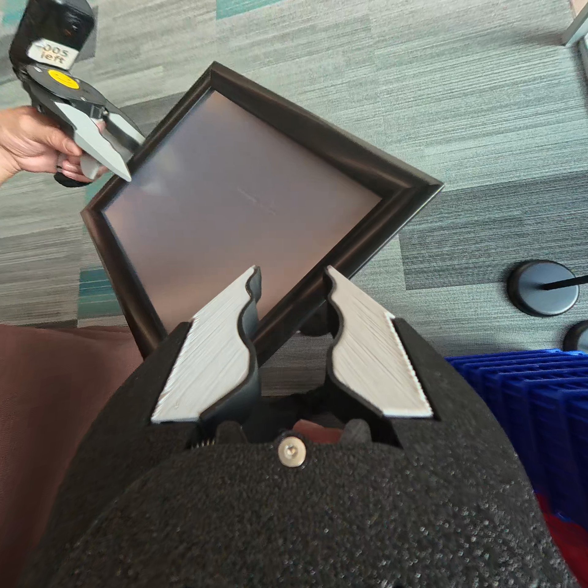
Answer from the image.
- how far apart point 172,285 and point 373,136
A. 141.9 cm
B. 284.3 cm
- A.
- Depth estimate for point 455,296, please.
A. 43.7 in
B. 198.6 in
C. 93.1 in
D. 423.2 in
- A.
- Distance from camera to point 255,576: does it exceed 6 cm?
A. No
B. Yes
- A.
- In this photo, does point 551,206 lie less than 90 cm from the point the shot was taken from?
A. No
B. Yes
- A.
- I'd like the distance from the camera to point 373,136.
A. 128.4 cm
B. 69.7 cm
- A.
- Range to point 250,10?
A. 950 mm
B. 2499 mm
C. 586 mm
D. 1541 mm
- D.
